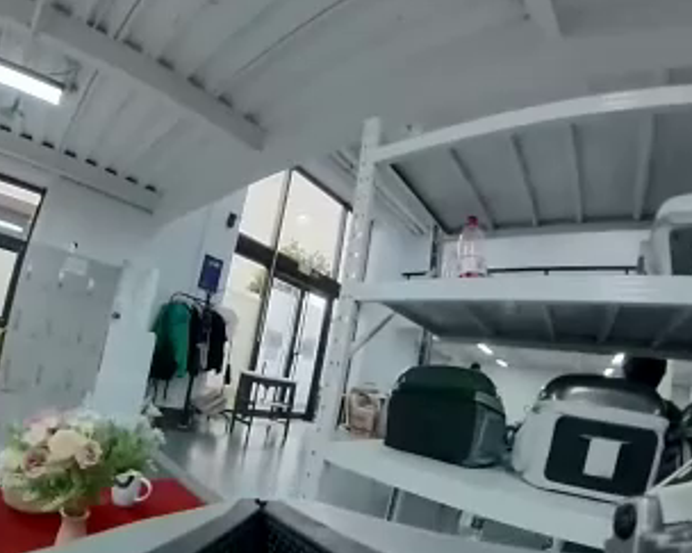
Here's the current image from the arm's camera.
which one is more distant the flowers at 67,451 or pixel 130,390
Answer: pixel 130,390
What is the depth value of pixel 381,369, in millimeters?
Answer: 7313
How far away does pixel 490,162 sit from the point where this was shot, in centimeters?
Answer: 102.0
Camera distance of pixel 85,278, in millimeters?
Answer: 2518
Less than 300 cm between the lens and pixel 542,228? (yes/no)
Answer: yes
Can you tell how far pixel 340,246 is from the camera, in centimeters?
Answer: 678.5
